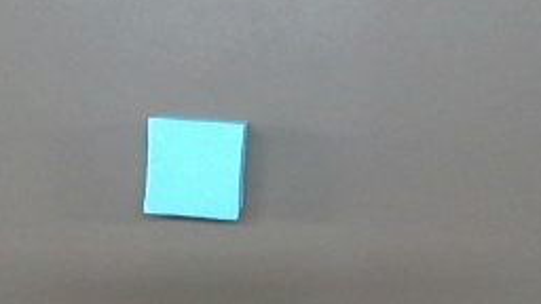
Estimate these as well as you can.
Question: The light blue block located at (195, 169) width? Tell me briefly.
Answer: The light blue block located at (195, 169) is approximately 62 mm in width.

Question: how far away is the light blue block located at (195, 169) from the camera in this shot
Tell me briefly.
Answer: Along the camera's viewing axis, the light blue block located at (195, 169) is 512 mm out.

